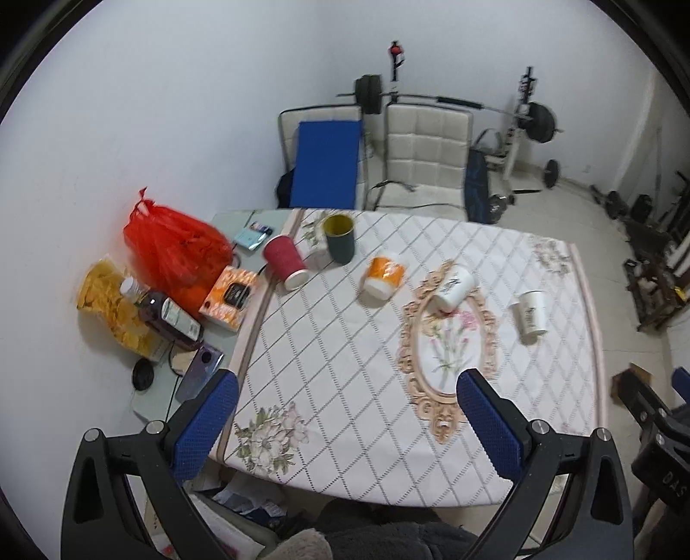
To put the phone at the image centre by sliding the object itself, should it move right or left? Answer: right
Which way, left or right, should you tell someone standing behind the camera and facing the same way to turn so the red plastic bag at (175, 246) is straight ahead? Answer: left
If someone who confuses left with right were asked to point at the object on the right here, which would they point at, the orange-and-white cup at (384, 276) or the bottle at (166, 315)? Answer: the bottle
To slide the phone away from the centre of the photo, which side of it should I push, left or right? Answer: right
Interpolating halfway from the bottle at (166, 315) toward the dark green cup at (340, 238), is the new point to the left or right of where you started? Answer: right
